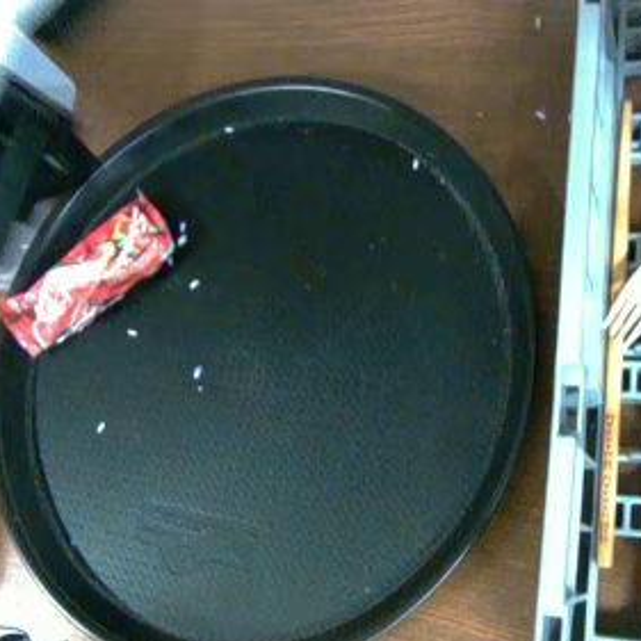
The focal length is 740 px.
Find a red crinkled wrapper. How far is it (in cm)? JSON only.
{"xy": [122, 252], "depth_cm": 47.4}
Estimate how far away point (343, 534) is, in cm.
41.4
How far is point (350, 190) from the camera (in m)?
0.453
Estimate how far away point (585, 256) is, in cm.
29.9
